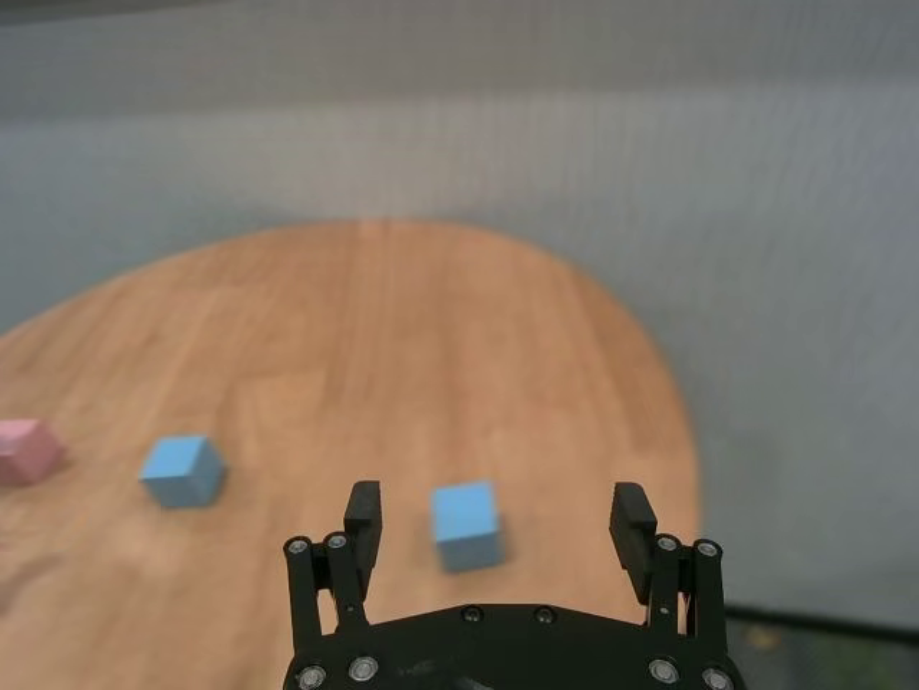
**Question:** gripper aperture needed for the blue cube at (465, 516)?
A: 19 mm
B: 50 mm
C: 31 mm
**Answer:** C

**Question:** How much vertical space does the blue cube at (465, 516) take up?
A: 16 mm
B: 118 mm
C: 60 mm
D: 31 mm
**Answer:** D

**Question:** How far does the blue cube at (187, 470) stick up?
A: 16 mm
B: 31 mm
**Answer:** B

